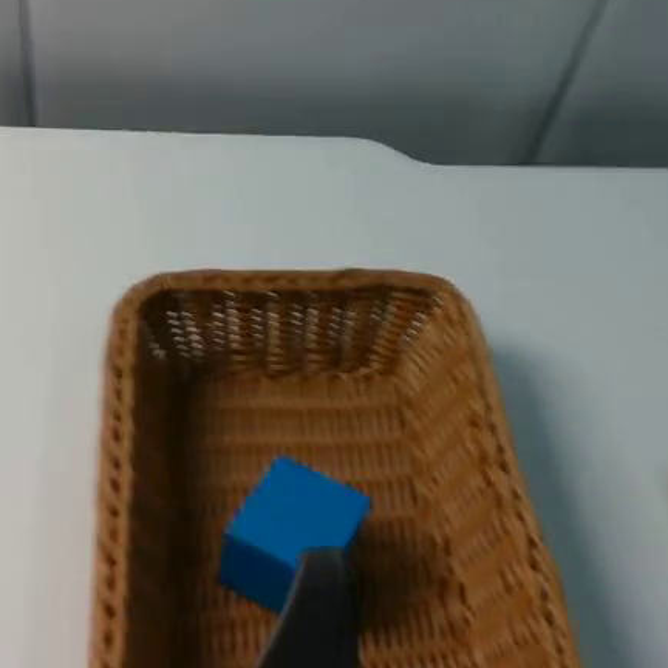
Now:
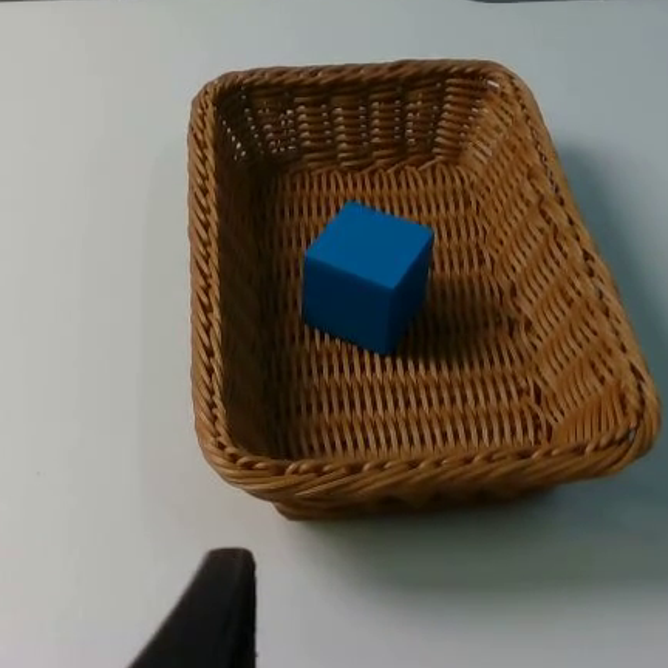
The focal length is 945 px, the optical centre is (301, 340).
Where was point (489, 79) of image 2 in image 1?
[434, 297]
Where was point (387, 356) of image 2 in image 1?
hidden
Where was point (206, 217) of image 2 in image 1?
[117, 473]
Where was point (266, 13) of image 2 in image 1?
[196, 159]
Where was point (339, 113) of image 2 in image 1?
[273, 318]
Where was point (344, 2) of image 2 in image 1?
[279, 152]
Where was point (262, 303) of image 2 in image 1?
[176, 550]
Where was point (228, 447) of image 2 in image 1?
out of view
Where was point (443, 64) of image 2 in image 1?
[388, 278]
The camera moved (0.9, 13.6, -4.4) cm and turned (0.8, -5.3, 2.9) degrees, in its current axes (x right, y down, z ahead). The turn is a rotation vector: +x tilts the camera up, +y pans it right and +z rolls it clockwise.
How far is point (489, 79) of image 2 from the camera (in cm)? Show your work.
Match in image 1: (434, 297)
Lens distortion: small
Without the rotation = (434, 297) rotated by (-0.8, 5.3, -2.9) degrees = (522, 301)
Disparity in y = 301 - 79 = 222 px
Pixels from centre = 301 - 340 = -39 px
Depth = (focal length * move down - pixels from centre * move ahead) / disparity = (945 * 13.6 - (-39) * (-4.4)) / 222 = (12852 - 171.6) / 222 = 12680.4 / 222 = 57.1 cm
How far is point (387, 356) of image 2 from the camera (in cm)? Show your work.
Match in image 1: hidden, so can't triangulate
Estimated depth ≈ 50.4 cm
